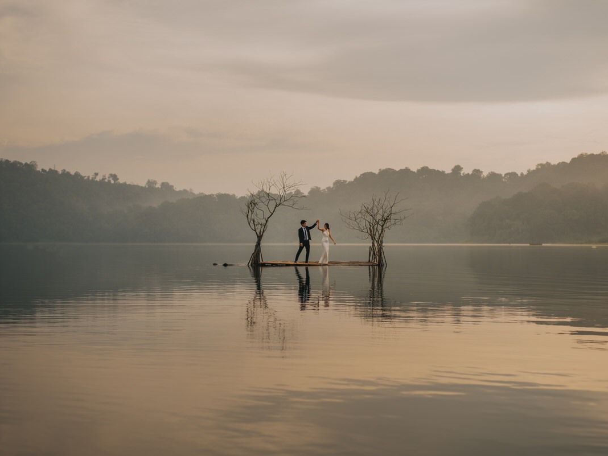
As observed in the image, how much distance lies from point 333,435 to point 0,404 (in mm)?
4138

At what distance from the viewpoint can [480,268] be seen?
42622 millimetres

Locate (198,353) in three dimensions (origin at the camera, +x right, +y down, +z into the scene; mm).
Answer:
(-1813, 2152, 11504)

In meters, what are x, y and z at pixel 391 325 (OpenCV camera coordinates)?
(1.99, 2.21, 15.11)

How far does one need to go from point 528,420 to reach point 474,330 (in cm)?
697

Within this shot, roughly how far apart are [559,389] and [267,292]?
1608 centimetres

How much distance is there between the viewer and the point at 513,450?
651 centimetres

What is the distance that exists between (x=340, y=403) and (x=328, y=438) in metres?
1.28

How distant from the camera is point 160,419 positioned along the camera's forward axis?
7516mm

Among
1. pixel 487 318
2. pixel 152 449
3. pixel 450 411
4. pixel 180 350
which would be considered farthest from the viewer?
pixel 487 318

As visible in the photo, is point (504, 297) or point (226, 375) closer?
point (226, 375)

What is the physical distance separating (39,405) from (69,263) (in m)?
46.3

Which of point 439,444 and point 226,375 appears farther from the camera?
point 226,375

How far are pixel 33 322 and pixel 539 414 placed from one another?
39.6 ft

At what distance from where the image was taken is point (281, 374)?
9.74m

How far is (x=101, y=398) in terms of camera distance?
8.36 metres

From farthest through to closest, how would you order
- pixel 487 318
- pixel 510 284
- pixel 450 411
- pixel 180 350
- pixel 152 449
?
pixel 510 284
pixel 487 318
pixel 180 350
pixel 450 411
pixel 152 449

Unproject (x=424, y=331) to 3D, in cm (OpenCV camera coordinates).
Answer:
(255, 220, 1411)

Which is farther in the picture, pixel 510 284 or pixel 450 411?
pixel 510 284

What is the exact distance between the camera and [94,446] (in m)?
6.68

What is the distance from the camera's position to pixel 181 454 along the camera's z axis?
21.1 feet

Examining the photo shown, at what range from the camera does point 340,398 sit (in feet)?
27.5

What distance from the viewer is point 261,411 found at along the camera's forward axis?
7770 mm
